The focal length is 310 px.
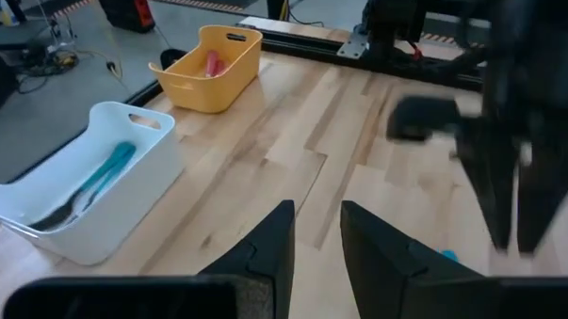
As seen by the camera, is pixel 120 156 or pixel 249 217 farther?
pixel 120 156

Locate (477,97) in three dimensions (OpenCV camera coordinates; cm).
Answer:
(36.6, -11.8, 56.5)

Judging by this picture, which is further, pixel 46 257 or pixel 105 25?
pixel 105 25

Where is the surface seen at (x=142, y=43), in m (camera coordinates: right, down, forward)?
(-1.267, -1.040, 2.750)

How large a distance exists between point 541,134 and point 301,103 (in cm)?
40.3

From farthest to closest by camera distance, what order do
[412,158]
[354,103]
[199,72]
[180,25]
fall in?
[180,25]
[199,72]
[354,103]
[412,158]

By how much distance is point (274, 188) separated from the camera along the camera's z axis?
422 mm

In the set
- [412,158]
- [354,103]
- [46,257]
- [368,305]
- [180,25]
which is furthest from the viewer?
[180,25]

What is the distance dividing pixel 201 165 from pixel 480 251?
0.38 metres

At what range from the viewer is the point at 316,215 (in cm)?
38.9

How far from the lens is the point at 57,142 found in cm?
183.7

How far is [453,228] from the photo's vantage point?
14.52 inches

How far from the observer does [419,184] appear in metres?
0.42

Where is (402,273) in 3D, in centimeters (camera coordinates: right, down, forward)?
(2.4, 2.3, 6.0)

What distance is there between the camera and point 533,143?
0.20 metres

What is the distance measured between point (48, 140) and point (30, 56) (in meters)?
1.22

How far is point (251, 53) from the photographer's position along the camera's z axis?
0.56 m

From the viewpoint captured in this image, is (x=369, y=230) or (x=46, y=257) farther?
(x=46, y=257)

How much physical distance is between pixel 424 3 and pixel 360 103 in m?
0.28

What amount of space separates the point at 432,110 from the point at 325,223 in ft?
0.70

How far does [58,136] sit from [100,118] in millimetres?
1816

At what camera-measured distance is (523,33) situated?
201mm

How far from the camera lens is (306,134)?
0.50 meters
